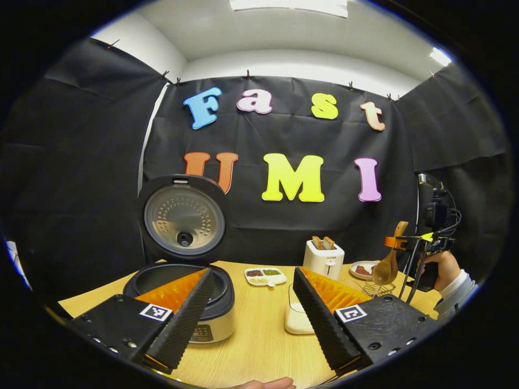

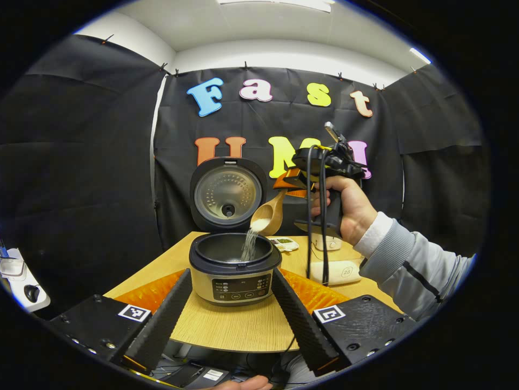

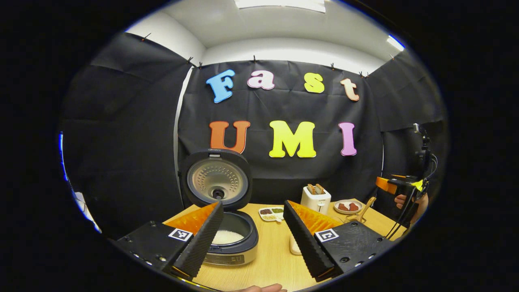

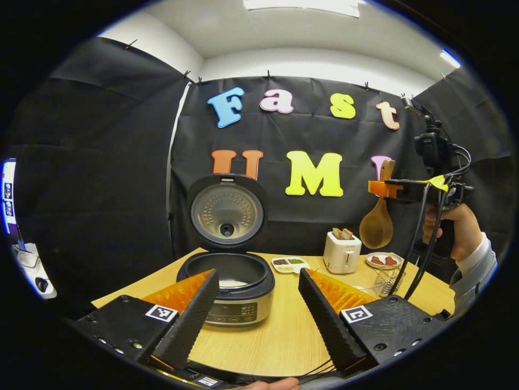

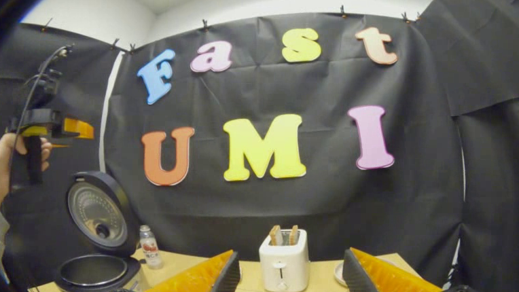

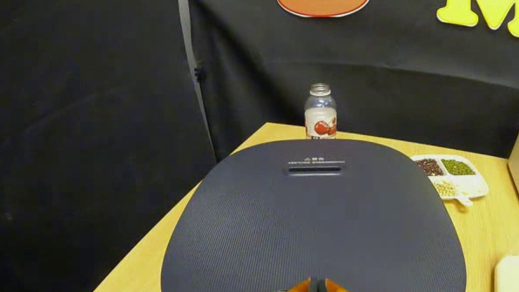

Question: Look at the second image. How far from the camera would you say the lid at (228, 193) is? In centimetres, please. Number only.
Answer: 47.7

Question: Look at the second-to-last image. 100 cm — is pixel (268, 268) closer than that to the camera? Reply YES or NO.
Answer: YES

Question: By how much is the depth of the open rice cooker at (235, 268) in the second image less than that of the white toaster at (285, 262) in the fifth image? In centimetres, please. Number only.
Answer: 18.5

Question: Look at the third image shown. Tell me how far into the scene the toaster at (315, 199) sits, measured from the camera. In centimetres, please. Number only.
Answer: 48.6

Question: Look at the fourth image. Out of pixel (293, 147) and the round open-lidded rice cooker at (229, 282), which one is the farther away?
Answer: pixel (293, 147)

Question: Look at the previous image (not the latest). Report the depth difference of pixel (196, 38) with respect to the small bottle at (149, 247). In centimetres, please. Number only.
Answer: 49.9

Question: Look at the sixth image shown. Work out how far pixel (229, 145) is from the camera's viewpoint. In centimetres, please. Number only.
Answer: 93.0

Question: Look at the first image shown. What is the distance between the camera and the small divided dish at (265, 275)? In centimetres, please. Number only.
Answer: 58.5

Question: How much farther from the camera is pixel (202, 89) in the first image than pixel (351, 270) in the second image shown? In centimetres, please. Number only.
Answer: 48.6

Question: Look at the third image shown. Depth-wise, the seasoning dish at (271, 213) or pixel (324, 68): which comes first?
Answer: seasoning dish at (271, 213)

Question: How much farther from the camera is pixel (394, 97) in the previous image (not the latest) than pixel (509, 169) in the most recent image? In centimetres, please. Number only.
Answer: 41.7

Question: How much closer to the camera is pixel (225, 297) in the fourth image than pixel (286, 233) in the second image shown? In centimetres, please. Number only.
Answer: 71.4

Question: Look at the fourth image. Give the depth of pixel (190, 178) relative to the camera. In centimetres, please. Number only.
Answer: 94.2

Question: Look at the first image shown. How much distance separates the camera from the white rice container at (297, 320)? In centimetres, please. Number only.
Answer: 29.2

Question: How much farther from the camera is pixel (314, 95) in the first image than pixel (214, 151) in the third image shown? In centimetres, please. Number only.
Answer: 54.8

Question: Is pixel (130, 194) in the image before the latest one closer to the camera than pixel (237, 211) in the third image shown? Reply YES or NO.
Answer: NO

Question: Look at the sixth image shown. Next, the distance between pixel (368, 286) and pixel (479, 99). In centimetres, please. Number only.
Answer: 65.2

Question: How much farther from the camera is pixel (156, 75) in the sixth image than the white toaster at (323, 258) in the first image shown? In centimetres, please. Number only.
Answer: 26.9

